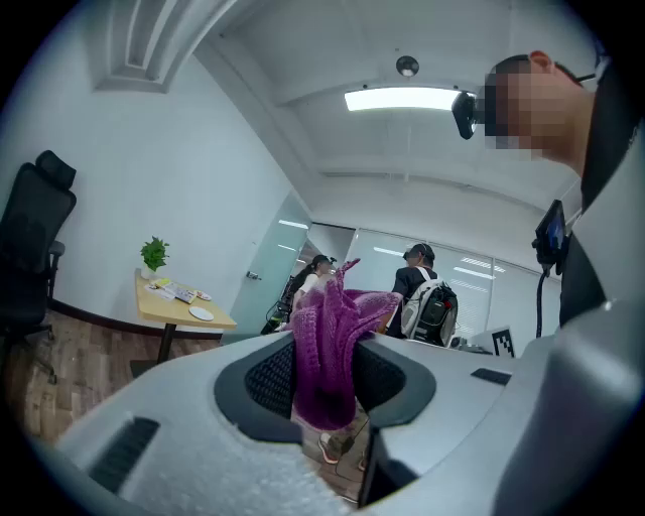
Measured from the camera, the point at (x=427, y=194) is two hundred twenty-five centimetres away.
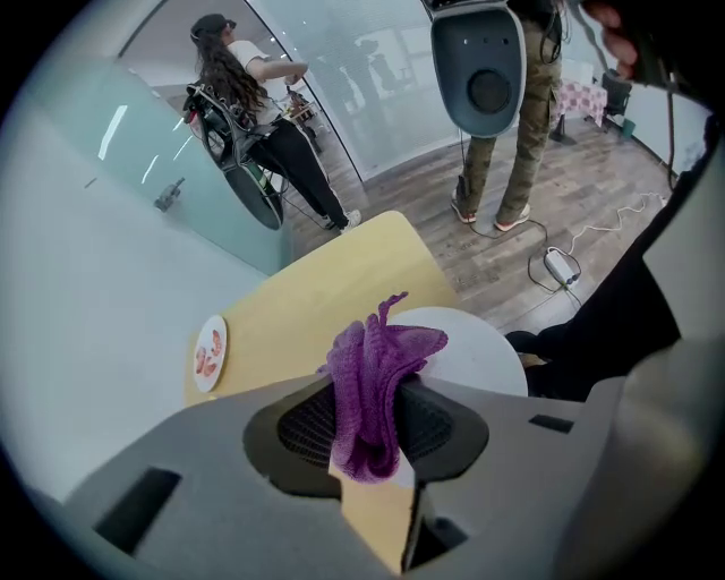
Measured from the camera, the point at (x=344, y=176) is one hundred seventy-seven centimetres away.
